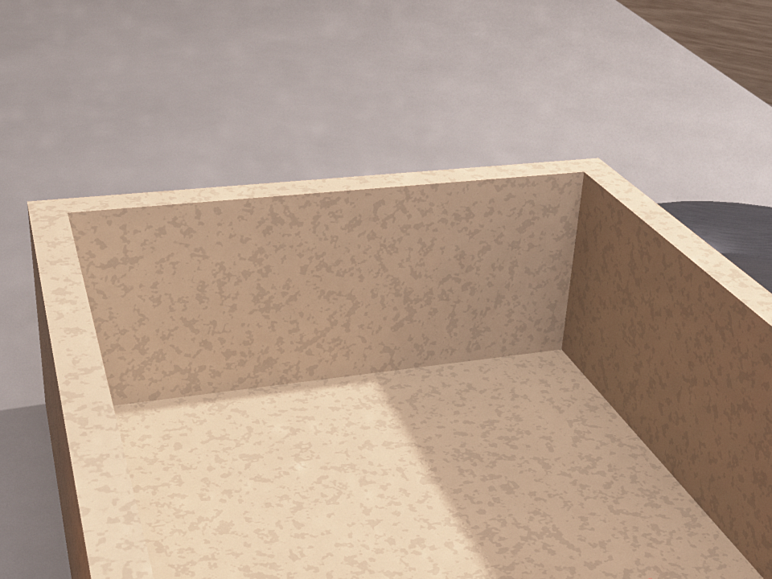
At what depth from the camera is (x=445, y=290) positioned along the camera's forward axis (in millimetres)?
442

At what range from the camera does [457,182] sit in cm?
42.4

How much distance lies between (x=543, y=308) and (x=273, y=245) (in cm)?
10.8

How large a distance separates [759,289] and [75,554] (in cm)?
20.3

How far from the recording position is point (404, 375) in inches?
17.64

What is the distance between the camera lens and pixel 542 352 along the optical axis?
468mm

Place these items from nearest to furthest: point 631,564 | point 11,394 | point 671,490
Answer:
1. point 631,564
2. point 671,490
3. point 11,394

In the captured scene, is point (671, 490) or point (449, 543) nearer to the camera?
point (449, 543)

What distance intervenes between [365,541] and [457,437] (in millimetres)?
64

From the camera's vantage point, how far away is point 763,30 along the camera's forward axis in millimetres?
3424

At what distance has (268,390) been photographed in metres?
0.435

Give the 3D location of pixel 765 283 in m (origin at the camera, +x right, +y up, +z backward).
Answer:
(0.161, 0.003, -0.528)

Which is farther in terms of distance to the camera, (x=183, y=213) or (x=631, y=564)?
(x=183, y=213)

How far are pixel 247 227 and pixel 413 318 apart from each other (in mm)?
73

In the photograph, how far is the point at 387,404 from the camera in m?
0.430

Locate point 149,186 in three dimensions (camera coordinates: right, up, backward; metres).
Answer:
(-0.114, 0.050, -0.601)

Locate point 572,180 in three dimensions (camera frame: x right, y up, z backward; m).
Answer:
(0.066, 0.038, -0.438)

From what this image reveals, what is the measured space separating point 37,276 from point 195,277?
58mm

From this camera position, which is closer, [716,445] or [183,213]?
[716,445]

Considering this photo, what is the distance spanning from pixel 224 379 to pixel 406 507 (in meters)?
0.088

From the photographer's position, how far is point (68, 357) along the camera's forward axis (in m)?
0.308

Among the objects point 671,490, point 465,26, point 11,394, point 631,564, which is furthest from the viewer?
point 465,26

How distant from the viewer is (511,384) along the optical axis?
1.462 ft
